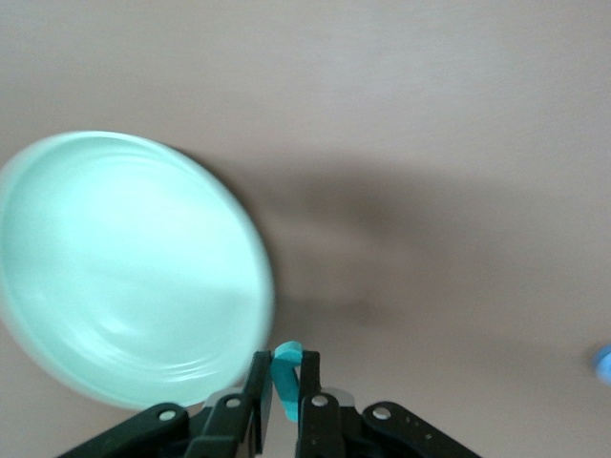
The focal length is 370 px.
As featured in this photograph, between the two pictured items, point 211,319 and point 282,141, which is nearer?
point 282,141

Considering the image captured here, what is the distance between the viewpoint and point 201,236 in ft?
0.804

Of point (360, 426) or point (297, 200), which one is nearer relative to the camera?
point (360, 426)

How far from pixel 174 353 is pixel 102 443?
0.186 metres

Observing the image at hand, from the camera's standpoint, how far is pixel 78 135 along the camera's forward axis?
217 millimetres

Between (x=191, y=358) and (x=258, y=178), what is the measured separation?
0.142 meters

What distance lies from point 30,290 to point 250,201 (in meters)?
0.182

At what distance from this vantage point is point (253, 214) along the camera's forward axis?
24.3 centimetres

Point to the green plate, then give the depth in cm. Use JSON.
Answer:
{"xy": [124, 266], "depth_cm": 26.3}

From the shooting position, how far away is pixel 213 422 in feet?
0.349

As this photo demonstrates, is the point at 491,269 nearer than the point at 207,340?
Yes

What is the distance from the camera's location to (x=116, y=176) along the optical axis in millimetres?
243

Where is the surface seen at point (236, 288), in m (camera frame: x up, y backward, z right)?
(-0.037, -0.248, -0.048)

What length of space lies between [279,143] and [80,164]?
0.434 feet

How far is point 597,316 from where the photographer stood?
225 mm

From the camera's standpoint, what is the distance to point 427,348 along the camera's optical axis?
9.80 inches

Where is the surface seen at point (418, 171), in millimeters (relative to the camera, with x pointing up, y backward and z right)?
(37, -218, 65)

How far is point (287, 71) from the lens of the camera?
214mm
